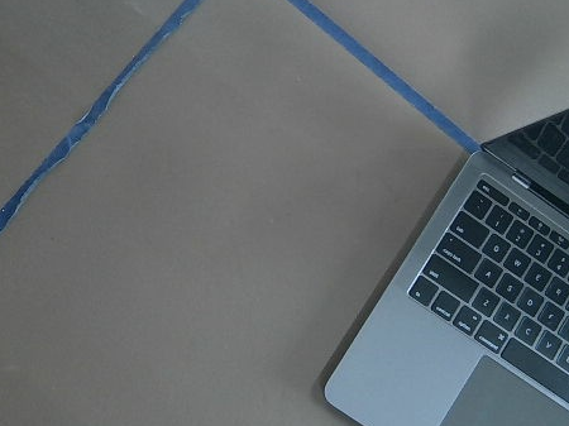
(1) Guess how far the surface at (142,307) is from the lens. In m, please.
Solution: 0.398 meters
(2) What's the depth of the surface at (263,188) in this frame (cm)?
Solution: 41.4 centimeters
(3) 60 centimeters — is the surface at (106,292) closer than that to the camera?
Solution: yes
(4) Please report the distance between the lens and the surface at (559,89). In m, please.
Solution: 0.448 meters
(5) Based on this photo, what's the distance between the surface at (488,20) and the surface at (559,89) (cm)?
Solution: 7.5 centimeters
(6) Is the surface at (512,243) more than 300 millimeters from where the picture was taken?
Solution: yes
